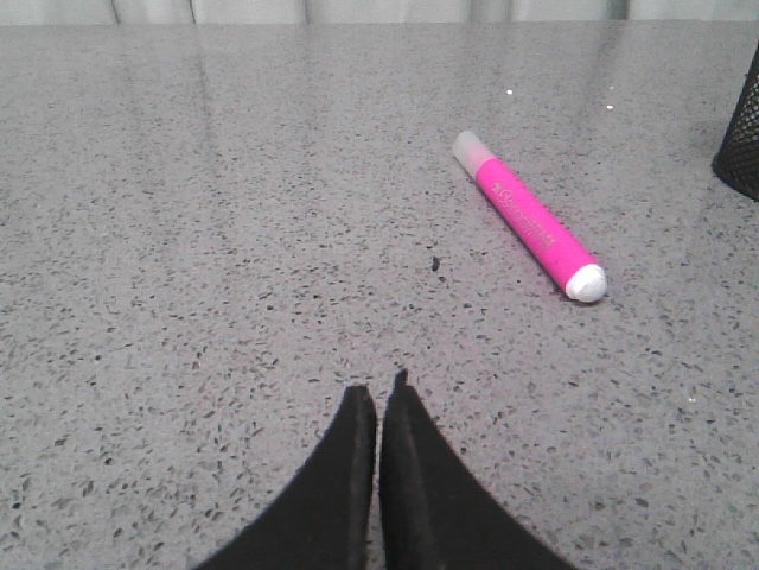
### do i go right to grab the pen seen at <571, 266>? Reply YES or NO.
YES

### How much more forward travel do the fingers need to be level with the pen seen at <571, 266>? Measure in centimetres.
10.4 centimetres

